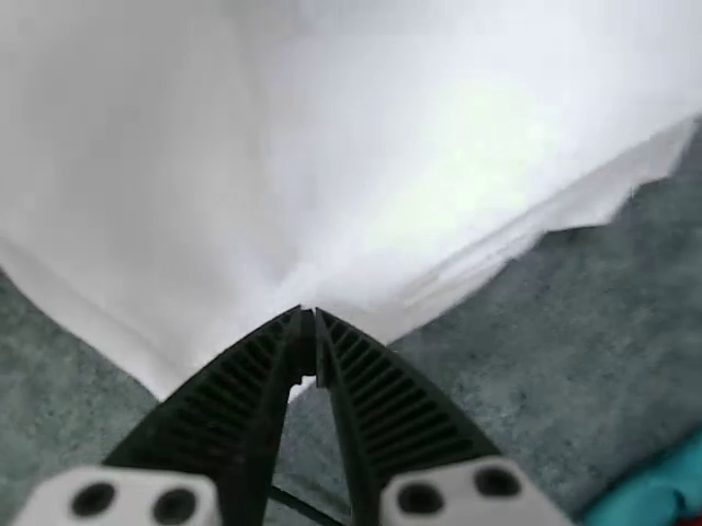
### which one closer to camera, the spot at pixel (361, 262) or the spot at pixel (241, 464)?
spot at pixel (241, 464)

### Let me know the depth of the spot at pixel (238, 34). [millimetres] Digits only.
120

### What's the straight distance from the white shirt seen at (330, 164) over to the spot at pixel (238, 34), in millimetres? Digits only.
38

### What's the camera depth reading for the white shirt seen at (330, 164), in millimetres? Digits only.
131

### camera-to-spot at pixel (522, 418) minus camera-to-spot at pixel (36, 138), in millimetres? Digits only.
27

